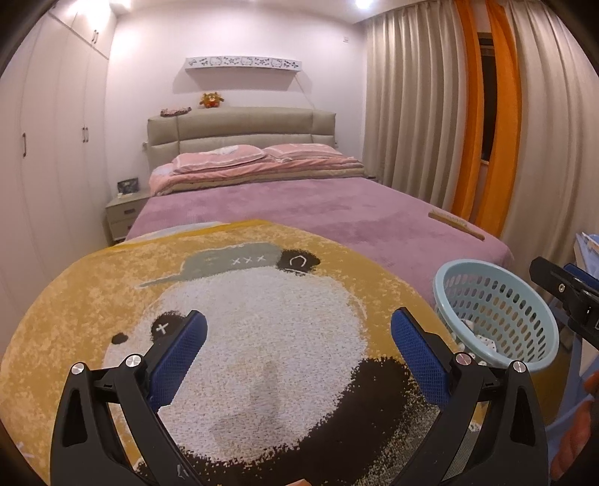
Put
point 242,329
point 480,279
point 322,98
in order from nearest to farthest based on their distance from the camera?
point 242,329 < point 480,279 < point 322,98

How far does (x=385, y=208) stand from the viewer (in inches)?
45.06

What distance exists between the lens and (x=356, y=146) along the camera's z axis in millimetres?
2593

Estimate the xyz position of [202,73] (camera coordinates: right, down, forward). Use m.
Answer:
(-0.930, -1.667, 1.575)

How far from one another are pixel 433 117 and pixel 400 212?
1.227 m

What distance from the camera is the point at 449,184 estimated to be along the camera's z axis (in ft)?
5.201

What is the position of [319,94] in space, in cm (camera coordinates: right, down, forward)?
(21.2, -171.6, 214.9)

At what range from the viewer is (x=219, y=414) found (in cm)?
12.6

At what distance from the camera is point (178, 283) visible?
0.251 metres

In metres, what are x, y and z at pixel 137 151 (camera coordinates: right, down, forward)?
(-1.562, -0.923, 1.663)

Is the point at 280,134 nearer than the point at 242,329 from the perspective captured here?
No

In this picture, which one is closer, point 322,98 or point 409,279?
point 409,279

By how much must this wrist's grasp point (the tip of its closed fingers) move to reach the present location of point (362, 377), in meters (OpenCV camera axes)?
(0.050, 0.068, 0.028)

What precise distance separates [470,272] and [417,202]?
3.651ft

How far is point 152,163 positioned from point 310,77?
72.15 inches

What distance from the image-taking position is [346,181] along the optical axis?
5.693ft

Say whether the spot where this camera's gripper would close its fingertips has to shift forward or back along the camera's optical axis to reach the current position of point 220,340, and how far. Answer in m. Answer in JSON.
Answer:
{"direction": "forward", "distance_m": 0.057}

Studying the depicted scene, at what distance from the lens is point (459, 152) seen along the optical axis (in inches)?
55.98

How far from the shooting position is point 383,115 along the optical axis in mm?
2071

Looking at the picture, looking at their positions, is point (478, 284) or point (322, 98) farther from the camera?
point (322, 98)

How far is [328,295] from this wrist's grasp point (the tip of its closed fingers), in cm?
11.8

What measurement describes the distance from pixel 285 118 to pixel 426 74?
1.460m

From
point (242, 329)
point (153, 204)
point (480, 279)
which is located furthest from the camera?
point (153, 204)

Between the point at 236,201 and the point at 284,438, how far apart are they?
1.151m

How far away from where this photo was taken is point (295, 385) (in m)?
0.153

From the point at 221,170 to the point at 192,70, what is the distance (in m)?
1.257

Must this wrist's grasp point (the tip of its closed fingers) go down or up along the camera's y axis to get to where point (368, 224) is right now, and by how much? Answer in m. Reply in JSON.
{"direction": "up", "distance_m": 0.135}
